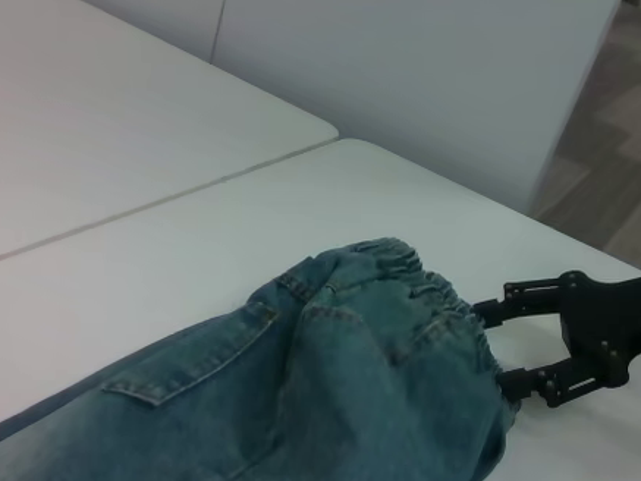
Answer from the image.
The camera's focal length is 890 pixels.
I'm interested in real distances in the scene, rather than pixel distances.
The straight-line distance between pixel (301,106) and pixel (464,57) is twenty centimetres.
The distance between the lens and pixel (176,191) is seventy centimetres.
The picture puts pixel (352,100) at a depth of ninety-six centimetres.
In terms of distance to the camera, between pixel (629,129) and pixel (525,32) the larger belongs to pixel (629,129).
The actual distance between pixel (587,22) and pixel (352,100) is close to twenty-six centimetres.
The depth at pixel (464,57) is eighty-nine centimetres.
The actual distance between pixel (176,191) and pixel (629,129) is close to three hundred twenty-one centimetres.
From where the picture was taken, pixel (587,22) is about eighty-three centimetres away.
